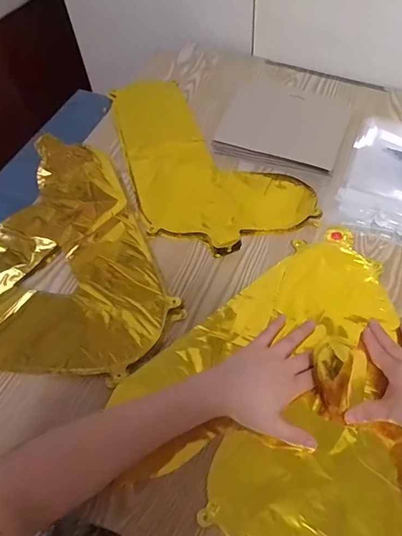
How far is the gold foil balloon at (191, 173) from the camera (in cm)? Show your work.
Edges: (113, 90), (295, 229)
Physical size ≈ 35.6 cm
Size in pixels = sqrt((295 - 113)^2 + (229 - 90)^2) = 229 px
Focal length ≈ 420 px
Depth = focal length * physical size / size in pixels = 420 * 35.6 / 229 = 65.3 cm
